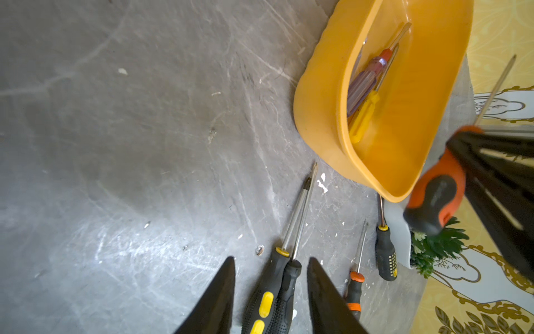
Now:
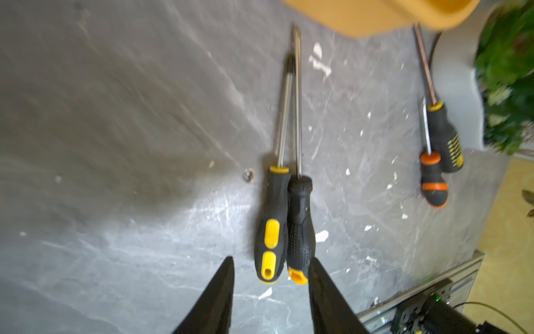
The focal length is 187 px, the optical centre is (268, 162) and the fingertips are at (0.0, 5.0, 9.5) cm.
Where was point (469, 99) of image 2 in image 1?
[403, 230]
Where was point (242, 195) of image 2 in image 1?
[250, 265]
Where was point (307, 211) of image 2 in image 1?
[292, 291]
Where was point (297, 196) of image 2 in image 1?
[289, 276]
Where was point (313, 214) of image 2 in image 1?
[294, 293]
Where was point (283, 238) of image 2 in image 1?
[272, 311]
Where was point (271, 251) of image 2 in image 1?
[262, 320]
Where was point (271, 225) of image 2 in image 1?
[267, 297]
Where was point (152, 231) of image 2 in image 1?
[181, 281]
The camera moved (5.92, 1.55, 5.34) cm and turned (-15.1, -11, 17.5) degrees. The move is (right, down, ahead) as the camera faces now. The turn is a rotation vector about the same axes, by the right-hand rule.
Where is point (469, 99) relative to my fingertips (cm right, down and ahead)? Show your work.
Match in image 1: (403, 230)
Lens distortion: small, but non-square pixels can throw off triangulation
Estimated depth ≈ 19.7 cm
Right of the camera ≈ 21.3 cm
Down from the camera ≈ -6.2 cm
Offset = (right, down, depth) - fingertips = (21.3, -6.2, 19.7) - (0.0, 5.0, 9.5) = (21.3, -11.2, 10.2) cm
Between the fingers? no
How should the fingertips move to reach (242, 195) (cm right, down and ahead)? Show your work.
Match in image 1: (250, 265)
Lens distortion: small
Corrected for the turn = (250, 265) rotated by (15.1, 11, -17.5) degrees = (308, 205)
Disparity in x = 308 - 242 = 66 px
Pixels from centre = 308 - 268 = 40 px
Depth = (focal length · move right - pixels from centre · move ahead) / disparity = (187 · 5.92 - 40 · 5.34) / 66 = (1107.04 - 213.6) / 66 = 893.44 / 66 = 13.5 cm
Right of the camera = (x - centre x) · depth / focal length = (242 - 268) · 13.5 / 187 = -1.9 cm
Down from the camera = (y - centre y) · depth / focal length = (195 - 162) · 13.5 / 187 = 2.4 cm
Offset = (right, down, depth) - fingertips = (-1.9, 2.4, 13.5) - (0.0, 5.0, 9.5) = (-1.9, -2.6, 4.0) cm
Between the fingers? no
